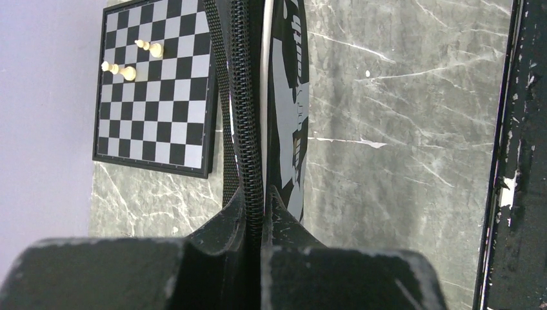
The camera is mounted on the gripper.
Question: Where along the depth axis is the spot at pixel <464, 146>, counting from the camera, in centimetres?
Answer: Somewhere near 29.3 cm.

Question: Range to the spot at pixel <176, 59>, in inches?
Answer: About 18.4 in.

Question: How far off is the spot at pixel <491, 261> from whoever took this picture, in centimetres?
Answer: Somewhere near 28.0 cm.

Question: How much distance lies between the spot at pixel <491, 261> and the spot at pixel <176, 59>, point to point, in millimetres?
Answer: Somewhere around 508 mm.

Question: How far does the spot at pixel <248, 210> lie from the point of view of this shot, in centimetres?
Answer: Depth: 10.1 cm.

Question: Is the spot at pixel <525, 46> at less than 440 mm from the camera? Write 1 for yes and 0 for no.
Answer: 1

